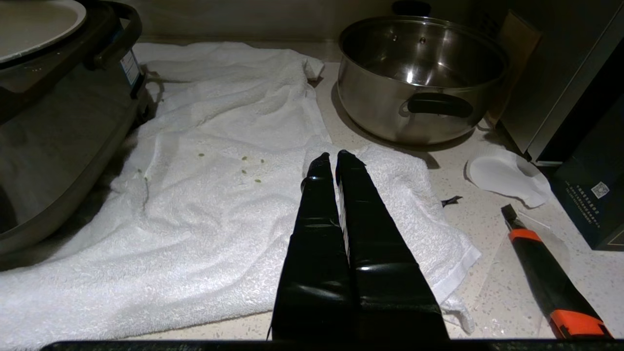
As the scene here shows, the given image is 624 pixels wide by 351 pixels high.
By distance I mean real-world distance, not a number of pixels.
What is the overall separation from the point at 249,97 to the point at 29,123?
0.308m

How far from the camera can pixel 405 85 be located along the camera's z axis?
39.7 cm

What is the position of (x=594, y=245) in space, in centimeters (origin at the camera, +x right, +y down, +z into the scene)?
(33.4, 7.9, 37.0)

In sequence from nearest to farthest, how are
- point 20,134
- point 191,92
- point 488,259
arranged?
point 20,134 < point 488,259 < point 191,92

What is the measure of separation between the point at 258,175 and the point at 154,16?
0.468m

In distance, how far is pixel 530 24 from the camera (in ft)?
1.446

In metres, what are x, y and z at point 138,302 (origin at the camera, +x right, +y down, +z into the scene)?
(-0.165, 0.118, 0.298)

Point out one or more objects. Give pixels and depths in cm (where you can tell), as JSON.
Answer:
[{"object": "rumpled white towel", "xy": [204, 205], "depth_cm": 37.9}, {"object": "shiny steel pan", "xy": [419, 77]}]

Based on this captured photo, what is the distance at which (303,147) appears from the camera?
45.9 cm

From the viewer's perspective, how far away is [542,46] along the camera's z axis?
416 millimetres

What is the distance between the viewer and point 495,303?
32.1 cm

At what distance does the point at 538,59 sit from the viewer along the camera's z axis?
16.60 inches

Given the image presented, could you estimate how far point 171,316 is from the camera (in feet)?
0.947

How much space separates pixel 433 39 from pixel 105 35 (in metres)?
0.500

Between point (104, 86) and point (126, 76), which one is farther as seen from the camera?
point (126, 76)

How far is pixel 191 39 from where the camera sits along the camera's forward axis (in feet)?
2.178

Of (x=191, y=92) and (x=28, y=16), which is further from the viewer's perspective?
(x=191, y=92)

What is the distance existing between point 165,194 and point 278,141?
172 mm
